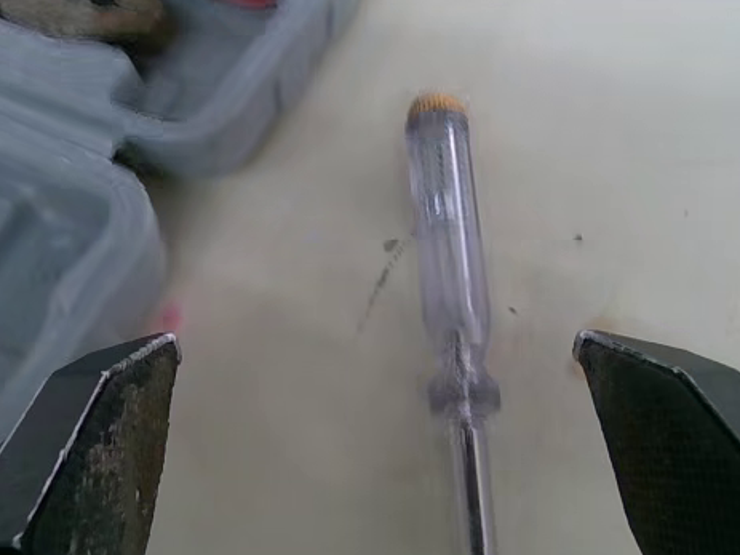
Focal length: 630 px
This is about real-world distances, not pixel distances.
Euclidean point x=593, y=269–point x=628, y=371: 1.8in
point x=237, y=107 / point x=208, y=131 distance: 0.3in
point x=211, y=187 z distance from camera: 5.4in
